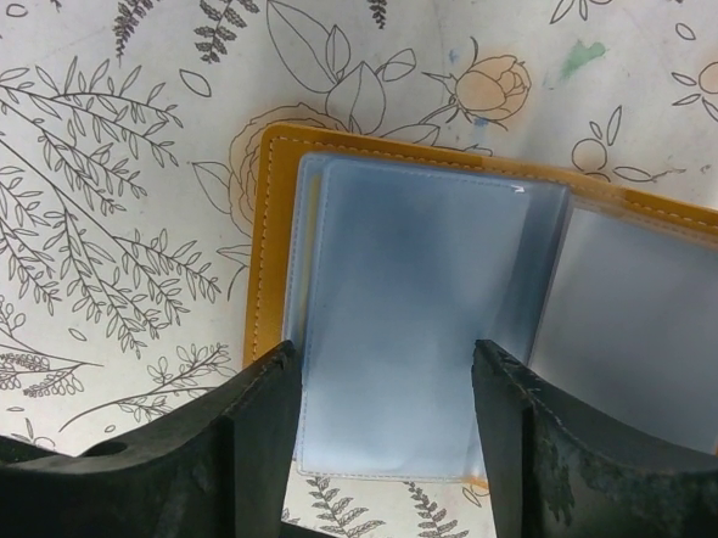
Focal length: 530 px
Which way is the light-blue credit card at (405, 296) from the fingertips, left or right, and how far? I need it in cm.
0.5 centimetres right
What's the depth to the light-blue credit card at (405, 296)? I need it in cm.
14.1 centimetres
